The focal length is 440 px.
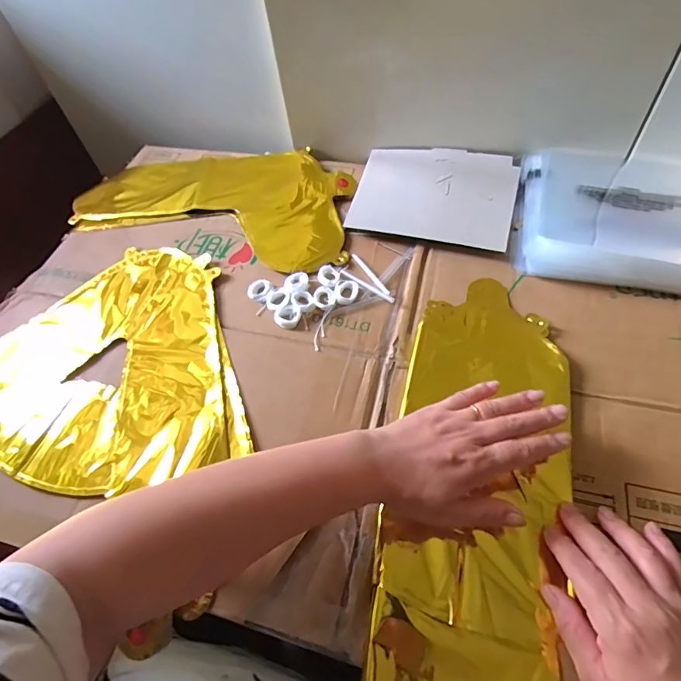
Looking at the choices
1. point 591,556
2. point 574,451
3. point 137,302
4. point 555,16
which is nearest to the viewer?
point 591,556

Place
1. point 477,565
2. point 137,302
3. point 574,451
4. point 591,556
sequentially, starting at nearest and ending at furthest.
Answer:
1. point 591,556
2. point 477,565
3. point 574,451
4. point 137,302

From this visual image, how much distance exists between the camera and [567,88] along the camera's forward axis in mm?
629

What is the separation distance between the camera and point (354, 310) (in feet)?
1.60

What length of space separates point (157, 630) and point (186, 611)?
23 mm

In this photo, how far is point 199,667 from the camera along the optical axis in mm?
452

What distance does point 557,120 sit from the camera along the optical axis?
2.141 feet

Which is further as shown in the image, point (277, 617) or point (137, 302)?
point (137, 302)

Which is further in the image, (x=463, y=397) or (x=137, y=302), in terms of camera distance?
(x=137, y=302)

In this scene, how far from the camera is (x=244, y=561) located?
11.41 inches

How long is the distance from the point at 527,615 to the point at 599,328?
27.9cm

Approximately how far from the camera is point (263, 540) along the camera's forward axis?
0.29 m

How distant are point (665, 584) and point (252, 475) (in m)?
0.28

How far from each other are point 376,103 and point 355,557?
2.058 feet

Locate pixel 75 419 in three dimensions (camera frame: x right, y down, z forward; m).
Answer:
(-0.263, 0.078, 0.439)

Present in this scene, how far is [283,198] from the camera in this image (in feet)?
1.99

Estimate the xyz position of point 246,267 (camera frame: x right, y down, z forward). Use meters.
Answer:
(-0.116, -0.090, 0.545)

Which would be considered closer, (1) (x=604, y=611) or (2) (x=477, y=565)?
(1) (x=604, y=611)

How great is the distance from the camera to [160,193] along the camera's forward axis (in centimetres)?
63.4

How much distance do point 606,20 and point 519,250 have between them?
0.35 meters

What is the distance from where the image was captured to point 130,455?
1.334 feet

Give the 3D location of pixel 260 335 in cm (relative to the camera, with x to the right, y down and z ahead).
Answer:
(-8.7, -0.5, 47.7)

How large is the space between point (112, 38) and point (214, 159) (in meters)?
0.57
